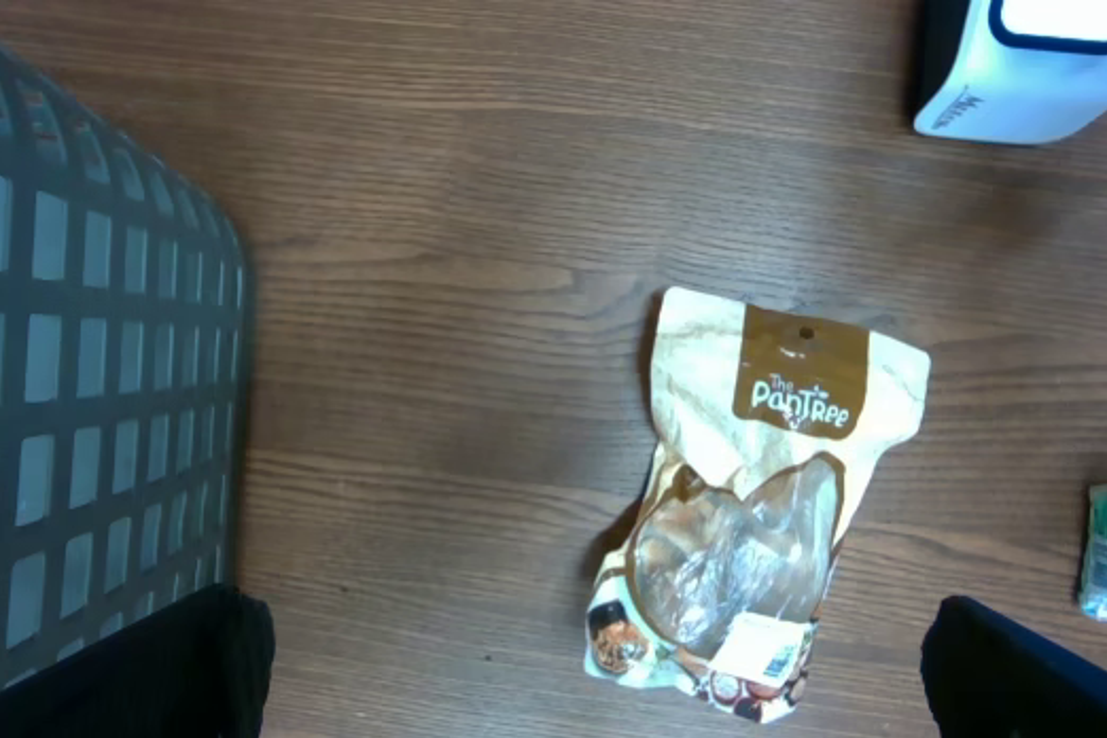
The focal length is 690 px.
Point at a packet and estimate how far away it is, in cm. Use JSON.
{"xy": [785, 391], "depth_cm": 35.2}
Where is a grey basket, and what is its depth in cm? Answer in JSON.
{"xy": [79, 276], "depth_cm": 22.2}
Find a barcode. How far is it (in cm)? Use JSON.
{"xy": [1101, 550], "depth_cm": 38.2}
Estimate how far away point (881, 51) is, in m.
0.391
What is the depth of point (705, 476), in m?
0.371
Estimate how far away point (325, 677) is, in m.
0.398
